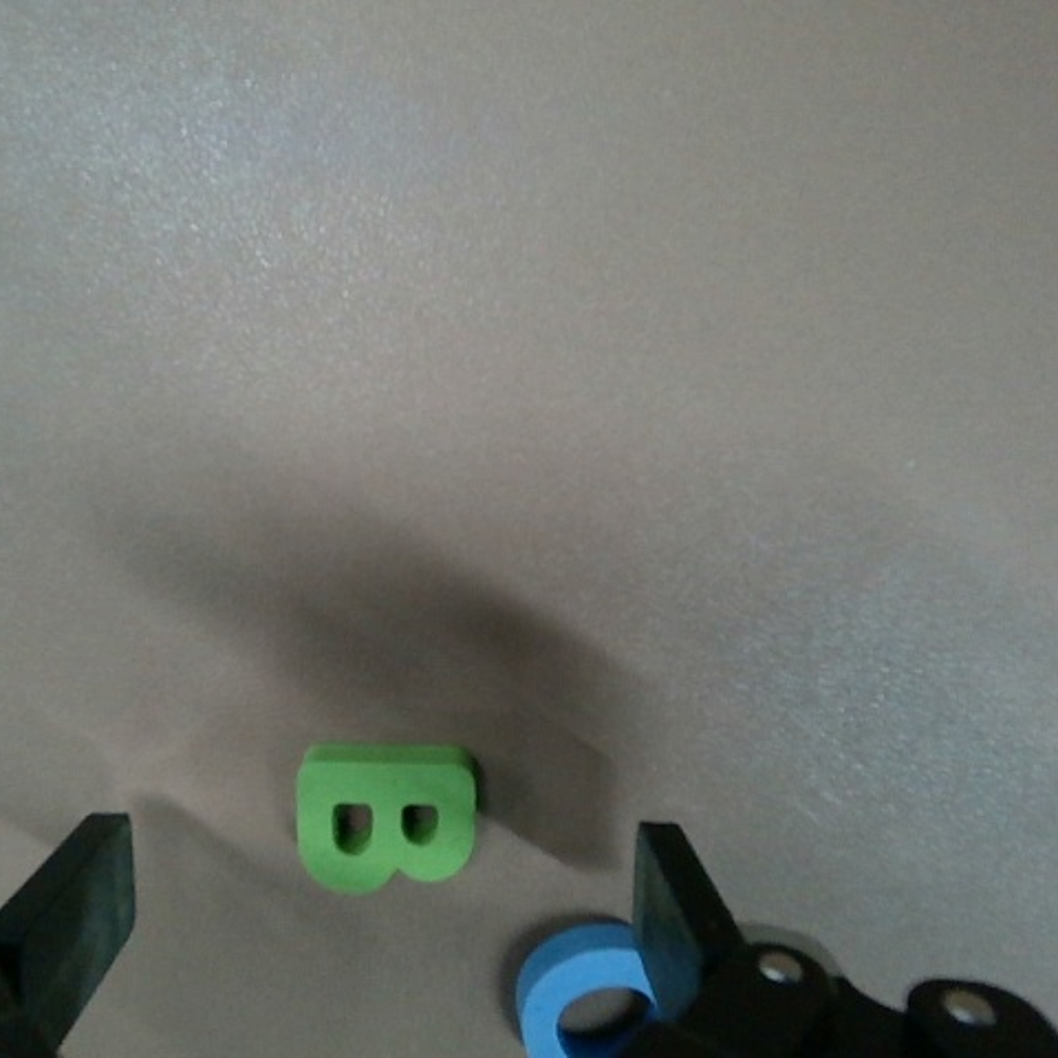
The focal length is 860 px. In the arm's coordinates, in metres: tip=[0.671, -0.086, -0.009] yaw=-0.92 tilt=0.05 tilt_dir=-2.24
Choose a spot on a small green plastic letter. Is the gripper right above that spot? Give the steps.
Small green plastic letter: at (380, 810)
Going straight down, the gripper lands at: (385, 861)
Error right in the image ≈ 0.001 m
Error up in the image ≈ 0.017 m
Image right, in the arm's axes = (cos(yaw), sin(yaw)) = (cos(-0.92), sin(-0.92)) = (0.606, -0.796)
Image up, in the arm's axes = (-sin(yaw), cos(yaw)) = (0.796, 0.606)
Move = error right × image right + error up × image up = 0.001 × (0.606, -0.796) + 0.017 × (0.796, 0.606) = (0.014, 0.010) m
Goal = tip + move = (0.671, -0.086) + (0.014, 0.010) = (0.685, -0.076) m
Distance to move = √(0.014² + 0.010²) = 0.017 m
Lined up (within 0.02 m)? 0.017 < 0.02, so yes
